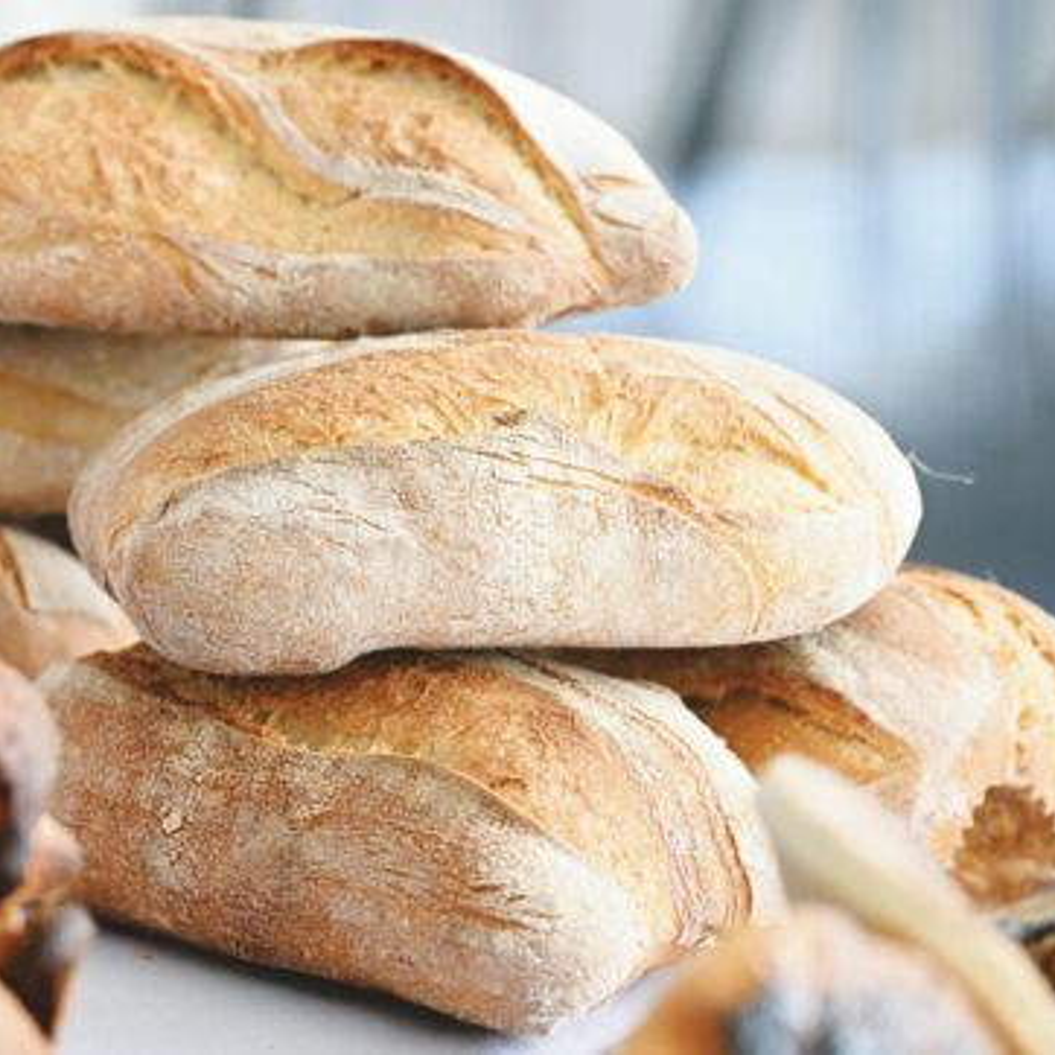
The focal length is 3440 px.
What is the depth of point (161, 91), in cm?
105.4
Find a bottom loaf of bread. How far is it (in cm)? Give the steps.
Position in the image: (415, 823)
Opposite edges: (59, 782), (776, 875)
Apparent size = sqrt((776 - 59)**2 + (875 - 782)**2) = 723 px
Real size ~ 19.3 cm
Depth = focal length * real size / apparent size = 3440 * 19.3 / 723 = 91.8 cm
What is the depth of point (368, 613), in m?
0.911
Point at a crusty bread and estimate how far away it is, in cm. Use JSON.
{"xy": [249, 185], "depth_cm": 103.8}
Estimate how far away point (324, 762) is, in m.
0.925
